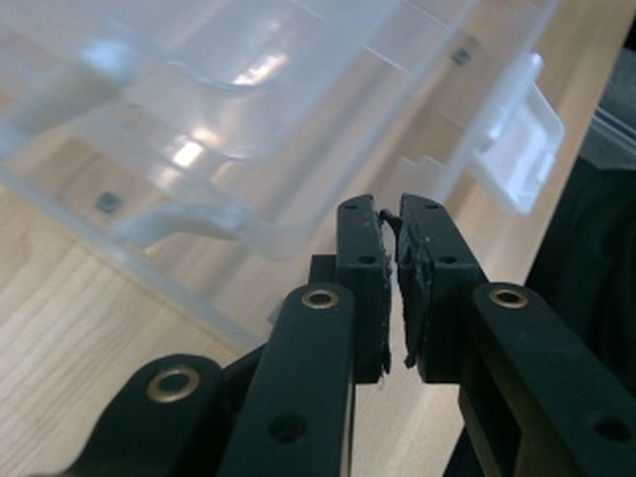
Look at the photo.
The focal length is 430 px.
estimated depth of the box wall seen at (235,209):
0.264 m
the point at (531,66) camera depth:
0.200 m
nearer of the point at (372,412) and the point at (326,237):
the point at (372,412)
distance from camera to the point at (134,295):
0.240 m
